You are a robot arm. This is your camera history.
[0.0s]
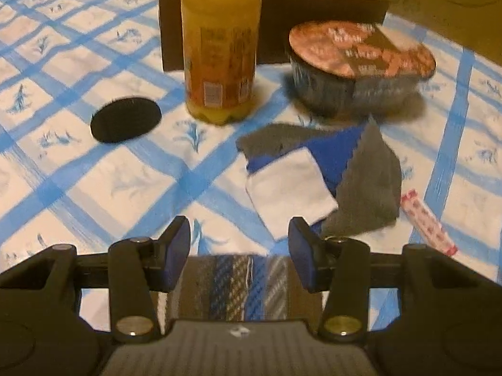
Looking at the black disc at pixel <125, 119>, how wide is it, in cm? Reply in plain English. Probably around 9.1 cm.
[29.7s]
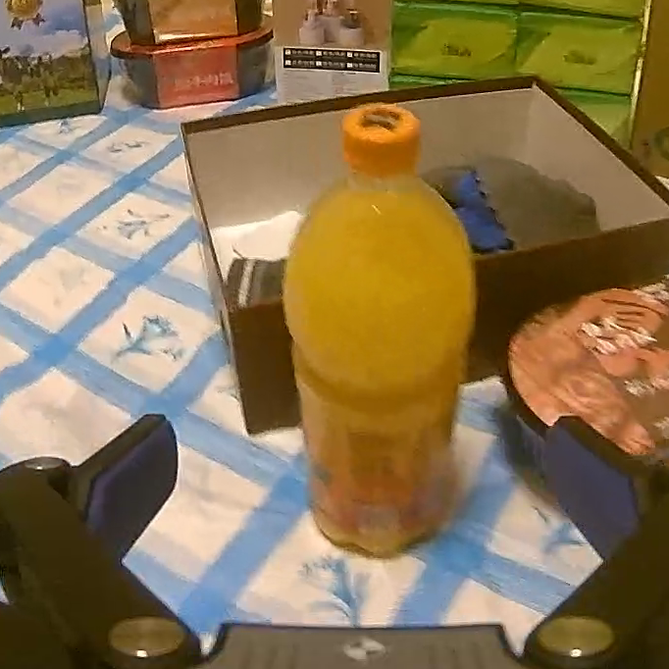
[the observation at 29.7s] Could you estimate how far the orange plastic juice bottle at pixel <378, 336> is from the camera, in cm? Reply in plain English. 31.1 cm from the camera.
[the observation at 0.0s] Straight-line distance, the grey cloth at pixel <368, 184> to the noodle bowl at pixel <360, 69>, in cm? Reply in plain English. Best guess: 13.3 cm.
